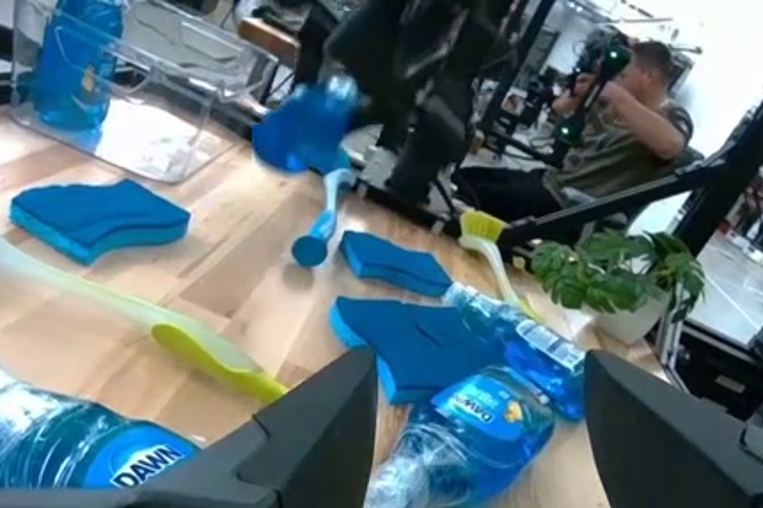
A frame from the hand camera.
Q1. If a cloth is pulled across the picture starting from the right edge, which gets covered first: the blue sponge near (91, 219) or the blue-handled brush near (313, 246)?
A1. The blue-handled brush

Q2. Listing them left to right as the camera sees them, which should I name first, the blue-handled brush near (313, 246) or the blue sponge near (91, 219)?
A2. The blue sponge

